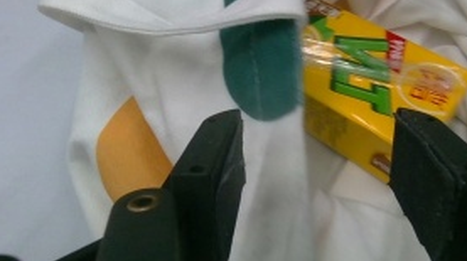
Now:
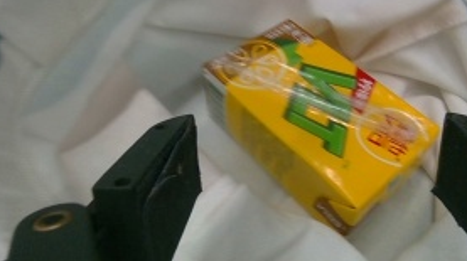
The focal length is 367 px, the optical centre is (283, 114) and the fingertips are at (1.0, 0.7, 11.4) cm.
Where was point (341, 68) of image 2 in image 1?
[371, 33]
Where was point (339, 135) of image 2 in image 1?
[383, 96]
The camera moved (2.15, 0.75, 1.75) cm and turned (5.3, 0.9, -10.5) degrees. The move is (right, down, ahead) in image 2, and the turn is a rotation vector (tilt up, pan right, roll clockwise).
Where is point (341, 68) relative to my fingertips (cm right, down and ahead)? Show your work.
Match in image 1: (371, 33)
Lens distortion: small
Without the rotation = (371, 33) rotated by (-5.3, -0.9, 10.5) degrees = (374, 84)
Parallax in x = 374 - 341 = 33 px
Pixels from centre = 374 - 283 = 91 px
Depth = (focal length * move right - pixels from centre * move ahead) / parallax = (367 * 2.15 - 91 * 1.75) / 33 = (789.05 - 159.25) / 33 = 629.8 / 33 = 19.1 cm
Right of the camera = (x - centre x) * depth / focal length = (341 - 283) * 19.1 / 367 = 3.0 cm
Down from the camera = (y - centre y) * depth / focal length = (68 - 114) * 19.1 / 367 = -2.4 cm
From the fingertips = (right, down, depth) - fingertips = (3.0, -2.4, 19.1) - (1.0, 0.7, 11.4) = (2.0, -3.1, 7.7) cm
Between the fingers? no
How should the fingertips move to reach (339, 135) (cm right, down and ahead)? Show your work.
Match in image 1: (383, 96)
Lens distortion: small
Without the rotation = (383, 96) rotated by (-5.3, -0.9, 10.5) degrees = (376, 148)
Parallax in x = 376 - 339 = 37 px
Pixels from centre = 376 - 283 = 93 px
Depth = (focal length * move right - pixels from centre * move ahead) / parallax = (367 * 2.15 - 93 * 1.75) / 37 = (789.05 - 162.75) / 37 = 626.3 / 37 = 16.9 cm
Right of the camera = (x - centre x) * depth / focal length = (339 - 283) * 16.9 / 367 = 2.6 cm
Down from the camera = (y - centre y) * depth / focal length = (135 - 114) * 16.9 / 367 = 1.0 cm
From the fingertips = (right, down, depth) - fingertips = (2.6, 1.0, 16.9) - (1.0, 0.7, 11.4) = (1.6, 0.3, 5.5) cm
Between the fingers? no
